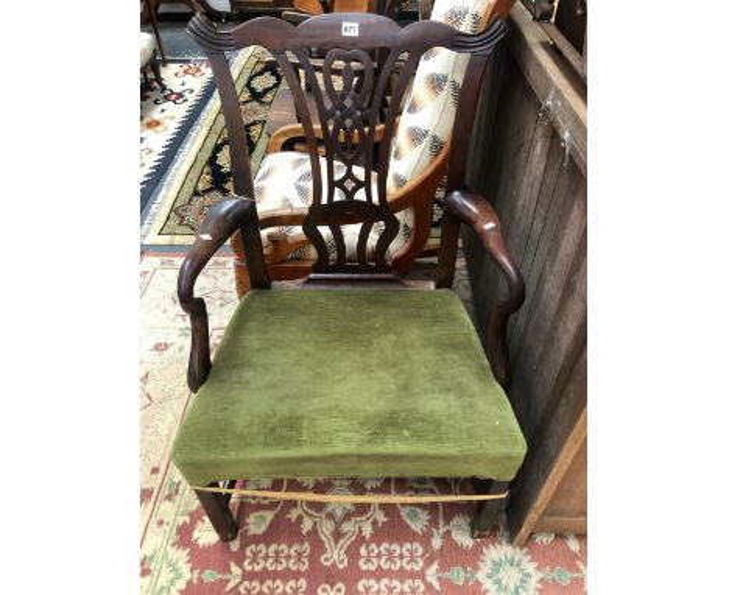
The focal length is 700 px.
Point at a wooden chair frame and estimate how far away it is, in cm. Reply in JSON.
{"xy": [346, 209], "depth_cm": 134.5}
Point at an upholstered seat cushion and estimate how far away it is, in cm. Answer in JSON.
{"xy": [348, 390], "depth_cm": 117.8}
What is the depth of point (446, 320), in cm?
131.4
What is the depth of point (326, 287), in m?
1.408
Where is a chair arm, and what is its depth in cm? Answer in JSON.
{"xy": [497, 254], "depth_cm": 116.2}
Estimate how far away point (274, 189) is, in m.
1.680
